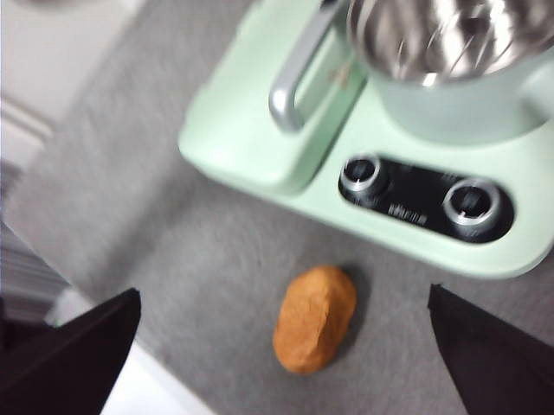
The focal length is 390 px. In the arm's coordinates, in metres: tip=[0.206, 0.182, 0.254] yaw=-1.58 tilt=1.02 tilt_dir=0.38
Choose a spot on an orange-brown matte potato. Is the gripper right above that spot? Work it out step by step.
Orange-brown matte potato: pixel (318, 306)
Where the gripper would land: (443, 381)
Error right in the image ≈ -0.075 m
Error up in the image ≈ 0.053 m
Image right, in the arm's axes = (cos(yaw), sin(yaw)) = (cos(-1.58), sin(-1.58)) = (-0.009, -1.000)
Image up, in the arm's axes = (-sin(yaw), cos(yaw)) = (1.000, -0.009)
Move = error right * image right + error up * image up = -0.075 * (-0.009, -1.000) + 0.053 * (1.000, -0.009) = (0.054, 0.075) m
New position = tip + move = (0.206, 0.182) + (0.054, 0.075) = (0.260, 0.257) m
Distance to move = sqrt(0.054^2 + 0.075^2) = 0.092 m
Lined up (within 0.02 m)? 0.092 >= 0.02, so no
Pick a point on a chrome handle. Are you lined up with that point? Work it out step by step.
Chrome handle: pixel (287, 117)
Where the gripper would land: (443, 381)
Error right in the image ≈ -0.063 m
Error up in the image ≈ 0.193 m
Image right, in the arm's axes = (cos(yaw), sin(yaw)) = (cos(-1.58), sin(-1.58)) = (-0.009, -1.000)
Image up, in the arm's axes = (-sin(yaw), cos(yaw)) = (1.000, -0.009)
Move = error right * image right + error up * image up = -0.063 * (-0.009, -1.000) + 0.193 * (1.000, -0.009) = (0.194, 0.061) m
New position = tip + move = (0.206, 0.182) + (0.194, 0.061) = (0.400, 0.243) m
Distance to move = sqrt(0.194^2 + 0.061^2) = 0.203 m
Lined up (within 0.02 m)? 0.203 >= 0.02, so no
